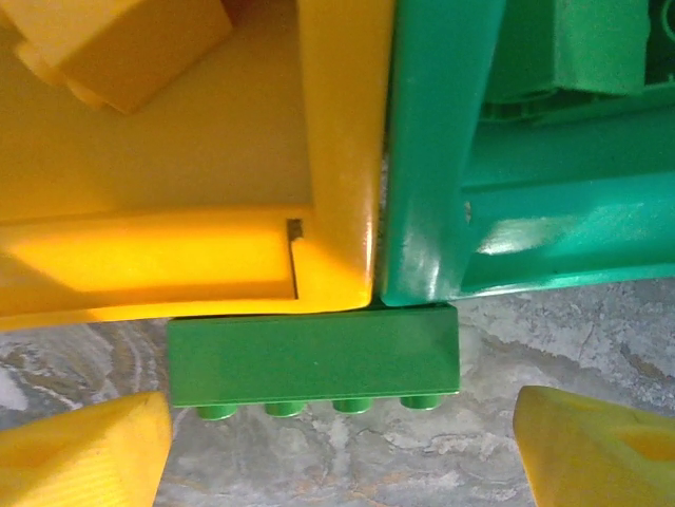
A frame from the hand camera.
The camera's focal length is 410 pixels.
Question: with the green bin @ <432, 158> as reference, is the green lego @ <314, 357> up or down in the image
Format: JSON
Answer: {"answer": "down"}

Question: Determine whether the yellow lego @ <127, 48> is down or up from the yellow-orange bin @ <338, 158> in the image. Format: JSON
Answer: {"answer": "up"}

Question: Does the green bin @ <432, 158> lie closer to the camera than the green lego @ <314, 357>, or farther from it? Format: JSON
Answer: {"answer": "closer"}

